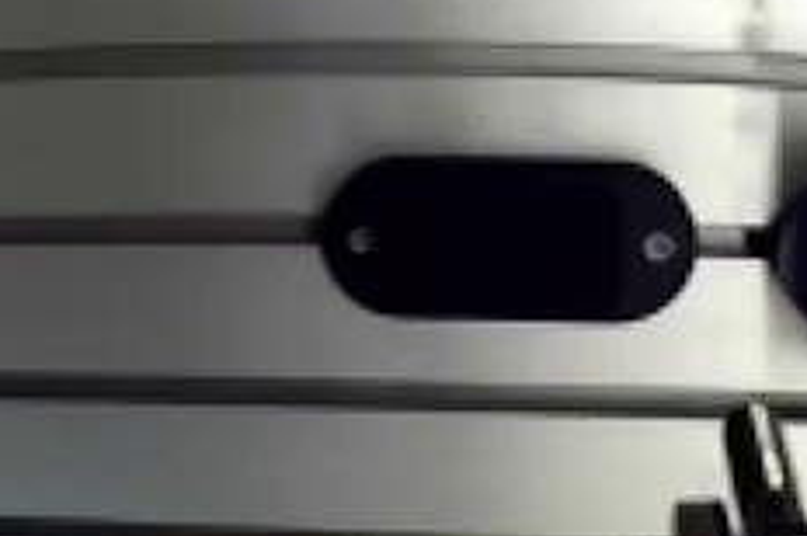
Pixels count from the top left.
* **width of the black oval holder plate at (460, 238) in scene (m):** 0.043
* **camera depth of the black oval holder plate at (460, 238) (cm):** 36.2
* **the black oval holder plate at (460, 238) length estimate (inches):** 4.1
